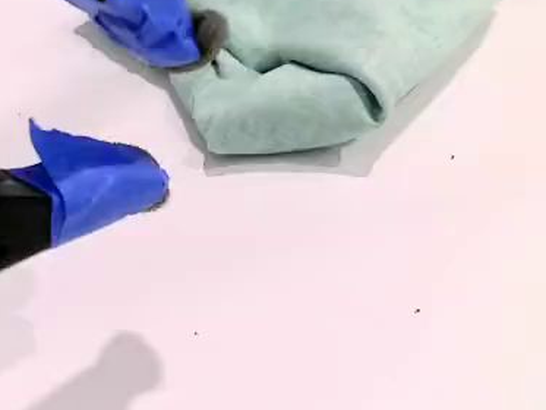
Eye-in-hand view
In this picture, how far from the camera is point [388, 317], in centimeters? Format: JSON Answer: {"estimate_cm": 16.2}
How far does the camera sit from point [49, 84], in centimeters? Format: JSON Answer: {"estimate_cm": 25.4}
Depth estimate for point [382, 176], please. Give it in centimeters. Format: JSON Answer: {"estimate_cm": 20.9}
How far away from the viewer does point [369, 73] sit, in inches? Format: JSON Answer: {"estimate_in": 7.3}
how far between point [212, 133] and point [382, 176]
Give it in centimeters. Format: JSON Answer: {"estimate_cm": 5.8}
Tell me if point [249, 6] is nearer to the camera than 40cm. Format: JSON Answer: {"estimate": true}
